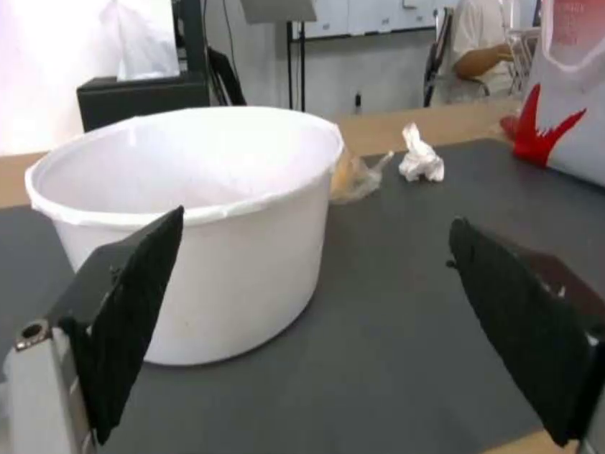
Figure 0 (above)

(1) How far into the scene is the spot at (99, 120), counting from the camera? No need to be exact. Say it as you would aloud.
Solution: fifty-four centimetres
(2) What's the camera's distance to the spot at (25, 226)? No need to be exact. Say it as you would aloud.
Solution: thirty-nine centimetres
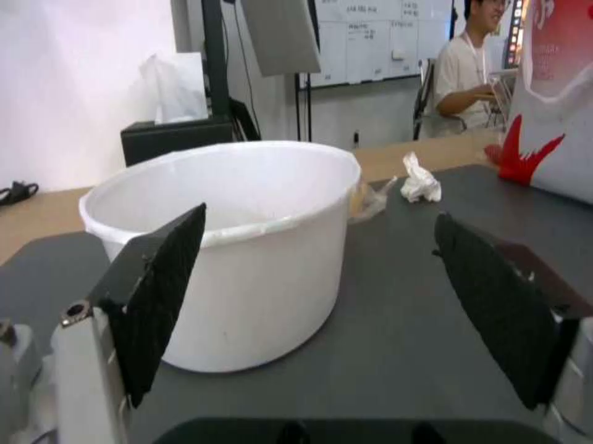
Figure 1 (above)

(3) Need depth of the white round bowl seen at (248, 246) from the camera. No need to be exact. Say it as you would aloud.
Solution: eighteen centimetres
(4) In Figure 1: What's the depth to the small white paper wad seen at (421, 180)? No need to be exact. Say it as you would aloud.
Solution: forty-three centimetres
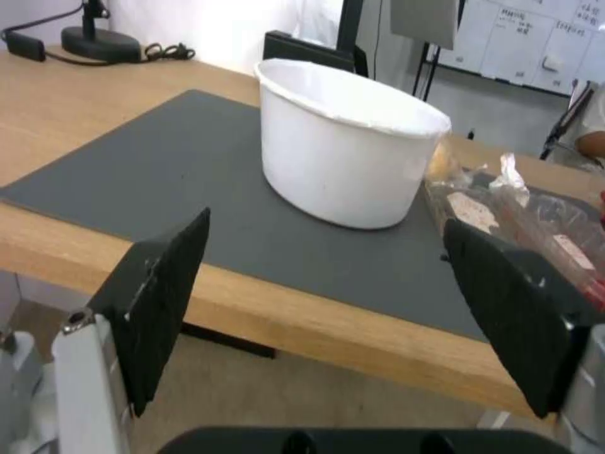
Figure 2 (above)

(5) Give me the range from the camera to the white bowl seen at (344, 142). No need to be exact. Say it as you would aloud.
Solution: twenty-eight centimetres
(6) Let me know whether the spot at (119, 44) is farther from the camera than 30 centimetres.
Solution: yes
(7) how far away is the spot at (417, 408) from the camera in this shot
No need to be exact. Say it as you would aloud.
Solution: one hundred fifteen centimetres
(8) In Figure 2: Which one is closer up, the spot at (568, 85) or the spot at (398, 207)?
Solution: the spot at (398, 207)
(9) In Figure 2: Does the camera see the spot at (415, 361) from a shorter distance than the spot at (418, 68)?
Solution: yes
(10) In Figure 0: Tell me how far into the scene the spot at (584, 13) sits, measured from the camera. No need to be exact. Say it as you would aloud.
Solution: thirty-nine centimetres
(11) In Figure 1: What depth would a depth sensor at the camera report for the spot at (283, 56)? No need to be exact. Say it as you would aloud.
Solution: one hundred eighty centimetres
